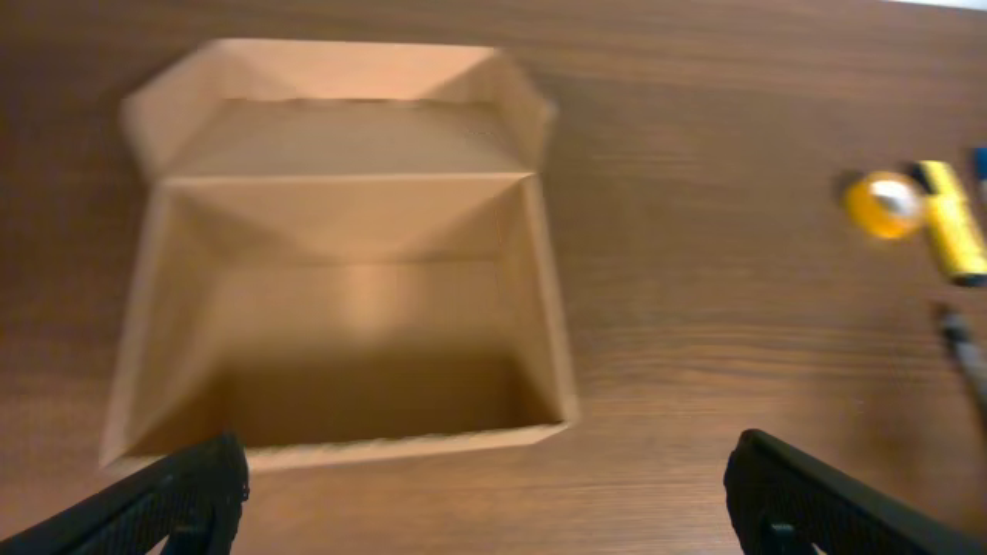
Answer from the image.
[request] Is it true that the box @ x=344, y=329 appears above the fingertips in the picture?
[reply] Yes.
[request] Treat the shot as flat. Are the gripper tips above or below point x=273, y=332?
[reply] Below.
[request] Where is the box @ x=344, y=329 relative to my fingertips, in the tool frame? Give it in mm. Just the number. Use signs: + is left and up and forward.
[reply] +98, -102, +209
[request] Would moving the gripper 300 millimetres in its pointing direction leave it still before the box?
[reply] No.
